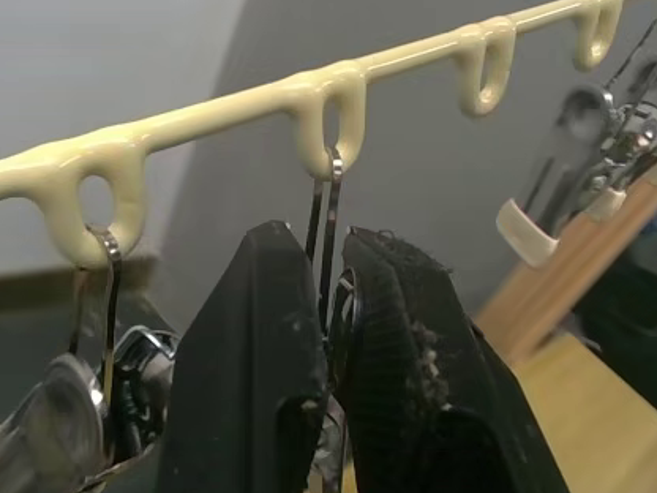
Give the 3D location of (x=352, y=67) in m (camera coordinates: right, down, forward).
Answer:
(0.004, -0.032, 0.109)

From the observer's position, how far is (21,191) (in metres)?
0.08

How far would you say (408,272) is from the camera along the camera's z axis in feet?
0.27

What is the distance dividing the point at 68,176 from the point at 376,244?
0.04m

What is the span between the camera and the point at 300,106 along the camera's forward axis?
104 mm

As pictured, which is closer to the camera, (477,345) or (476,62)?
(477,345)

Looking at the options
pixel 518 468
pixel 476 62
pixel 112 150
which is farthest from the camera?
pixel 476 62

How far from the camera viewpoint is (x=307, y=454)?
67 mm

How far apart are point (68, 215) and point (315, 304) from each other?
0.129 feet

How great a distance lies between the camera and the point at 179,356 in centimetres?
7.5

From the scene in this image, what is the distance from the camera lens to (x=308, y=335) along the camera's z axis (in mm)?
72

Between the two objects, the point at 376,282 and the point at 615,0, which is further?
the point at 615,0

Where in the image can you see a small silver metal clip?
(327, 250)

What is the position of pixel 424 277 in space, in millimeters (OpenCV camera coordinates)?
(12, 4, 82)

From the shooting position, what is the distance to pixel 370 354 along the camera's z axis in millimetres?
78

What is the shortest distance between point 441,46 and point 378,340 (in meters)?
0.07

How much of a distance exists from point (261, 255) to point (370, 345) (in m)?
0.02

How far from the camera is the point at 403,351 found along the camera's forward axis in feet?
0.23
